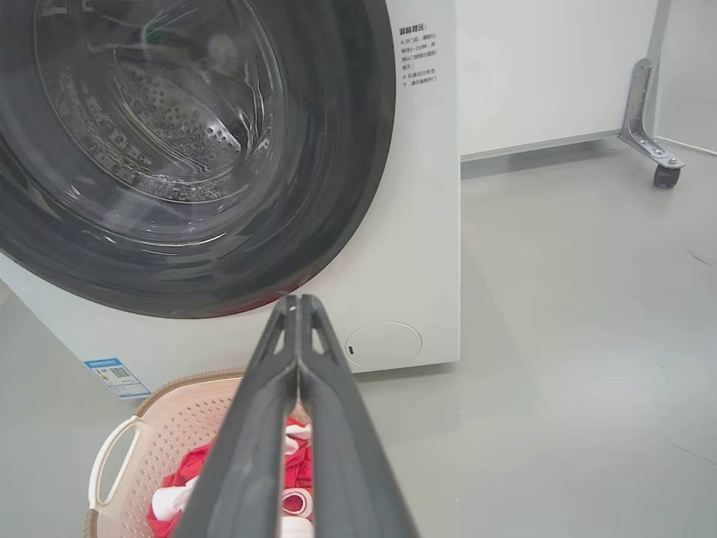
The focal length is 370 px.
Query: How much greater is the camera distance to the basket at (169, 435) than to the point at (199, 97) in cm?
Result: 9.2 centimetres farther.
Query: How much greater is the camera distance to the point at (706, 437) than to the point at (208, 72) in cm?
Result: 10.1 centimetres farther.
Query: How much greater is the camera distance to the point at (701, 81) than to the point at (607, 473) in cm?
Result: 55.4 centimetres farther.
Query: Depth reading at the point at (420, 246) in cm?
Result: Maybe 47.1 centimetres.
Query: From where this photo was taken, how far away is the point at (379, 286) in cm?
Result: Its depth is about 50.0 centimetres.
